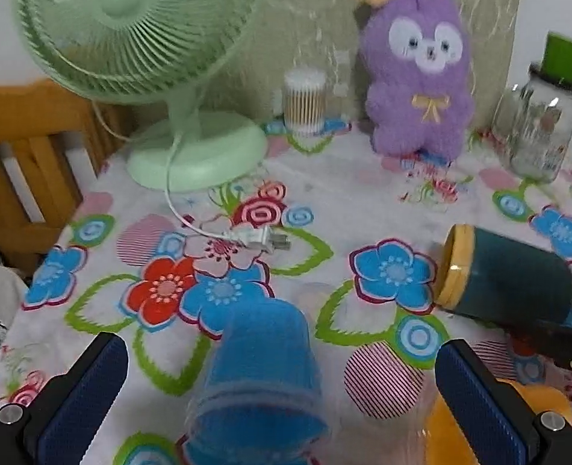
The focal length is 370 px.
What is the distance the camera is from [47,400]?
0.223ft

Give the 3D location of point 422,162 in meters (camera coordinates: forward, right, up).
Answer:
(0.422, 0.165, 0.084)

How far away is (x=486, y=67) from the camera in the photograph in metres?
0.440

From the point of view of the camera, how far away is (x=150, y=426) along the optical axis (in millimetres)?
201

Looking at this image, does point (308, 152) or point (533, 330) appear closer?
point (533, 330)

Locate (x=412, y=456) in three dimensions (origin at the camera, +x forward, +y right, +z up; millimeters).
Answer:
(184, 77, -134)

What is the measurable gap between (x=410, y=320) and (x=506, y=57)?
1.399 feet

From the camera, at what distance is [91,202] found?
376 mm

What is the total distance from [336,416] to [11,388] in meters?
0.241

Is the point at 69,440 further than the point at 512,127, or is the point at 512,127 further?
the point at 512,127

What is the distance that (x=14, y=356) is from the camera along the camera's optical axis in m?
0.228

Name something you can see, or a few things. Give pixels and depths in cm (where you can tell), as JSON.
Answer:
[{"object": "green-lidded glass jar", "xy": [544, 123]}, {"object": "blue cup", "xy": [261, 382], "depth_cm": 15.4}, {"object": "teal cup", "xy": [508, 280], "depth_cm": 22.4}, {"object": "purple plush toy", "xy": [418, 75], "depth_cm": 37.1}, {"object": "green fan", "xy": [141, 9], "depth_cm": 22.3}, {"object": "flowered tablecloth", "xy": [336, 196], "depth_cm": 37.4}]

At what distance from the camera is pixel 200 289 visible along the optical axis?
0.286m

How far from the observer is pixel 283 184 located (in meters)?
0.389

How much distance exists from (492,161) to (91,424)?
498 millimetres

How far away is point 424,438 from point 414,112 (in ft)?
1.095

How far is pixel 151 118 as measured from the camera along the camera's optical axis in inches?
19.91

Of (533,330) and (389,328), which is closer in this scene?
(533,330)
